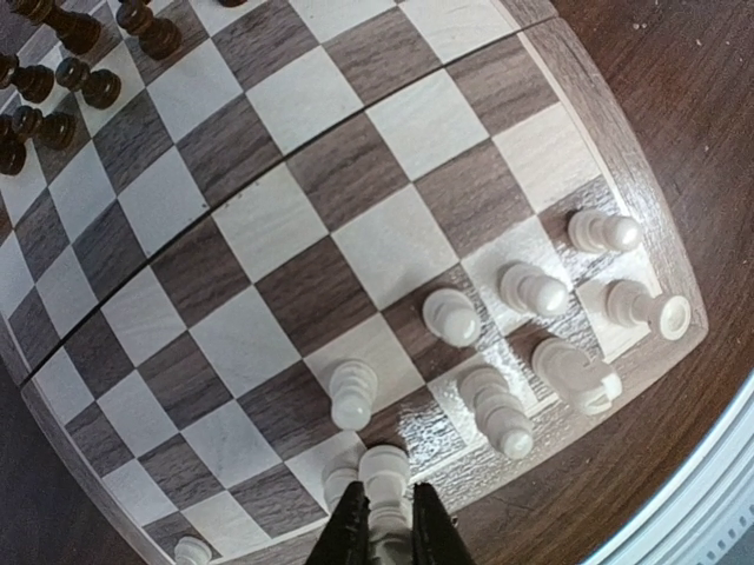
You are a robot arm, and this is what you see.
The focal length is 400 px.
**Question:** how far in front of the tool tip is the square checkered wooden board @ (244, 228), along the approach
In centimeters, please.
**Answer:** 5.8 cm ahead.

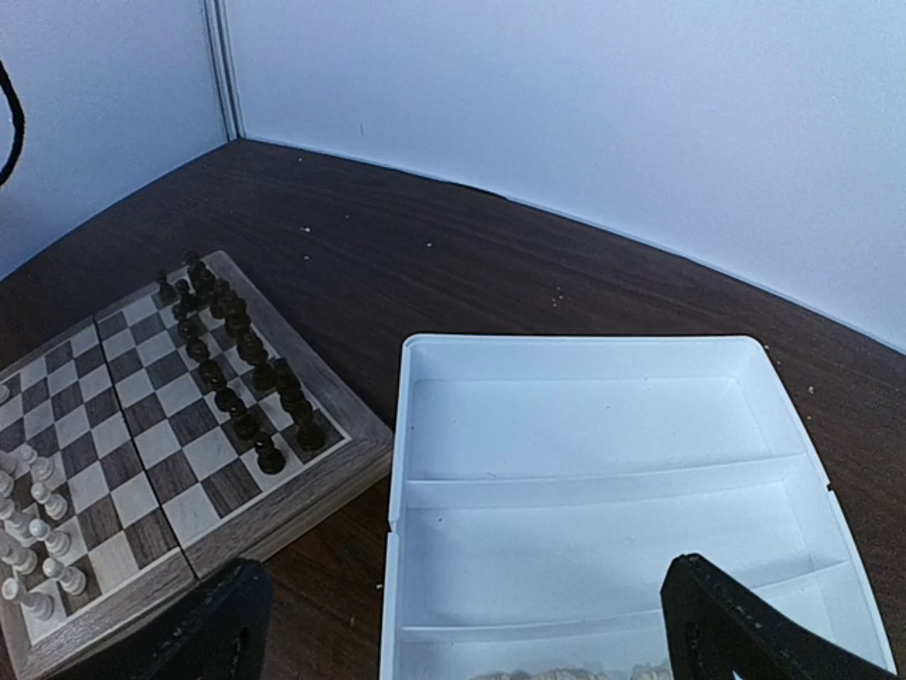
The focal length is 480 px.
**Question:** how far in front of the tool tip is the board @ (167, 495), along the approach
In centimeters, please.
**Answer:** 11.7 cm ahead.

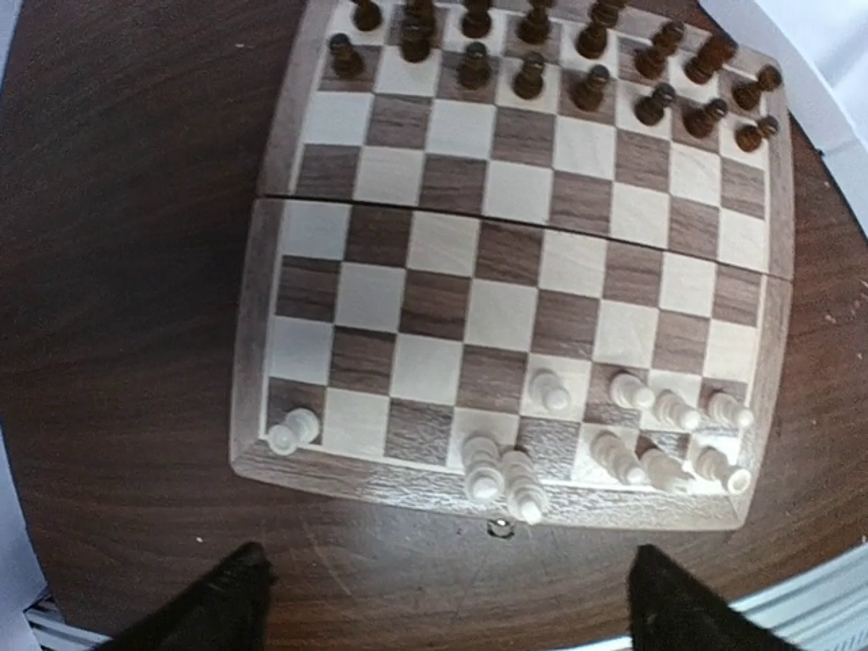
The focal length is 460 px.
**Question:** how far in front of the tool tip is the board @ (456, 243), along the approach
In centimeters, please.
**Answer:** 14.3 cm ahead.

